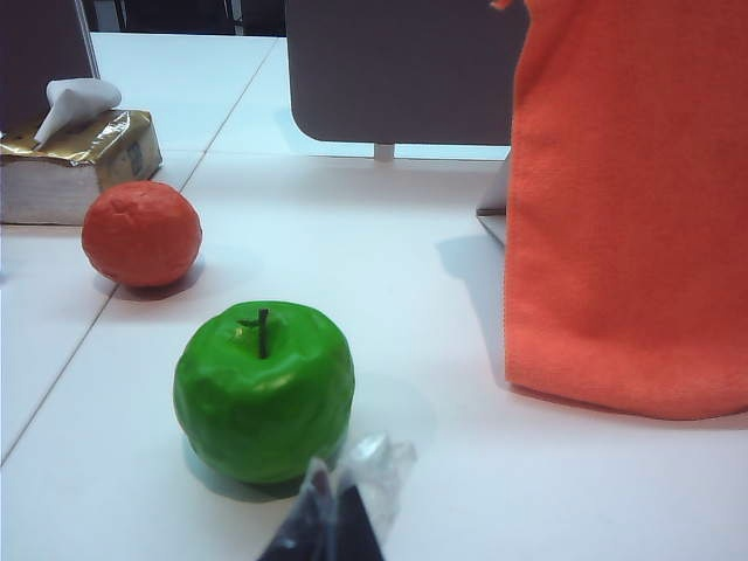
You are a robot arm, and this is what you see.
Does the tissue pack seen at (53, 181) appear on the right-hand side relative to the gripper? No
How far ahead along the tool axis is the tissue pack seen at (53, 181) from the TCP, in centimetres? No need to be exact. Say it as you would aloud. Thirty-four centimetres
